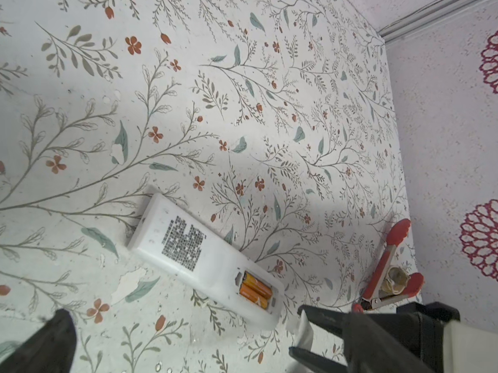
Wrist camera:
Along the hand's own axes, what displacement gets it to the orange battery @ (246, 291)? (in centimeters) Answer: Right: 3.5 centimeters / down: 13.4 centimeters / forward: 13.1 centimeters
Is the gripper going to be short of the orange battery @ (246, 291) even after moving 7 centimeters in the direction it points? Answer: Yes
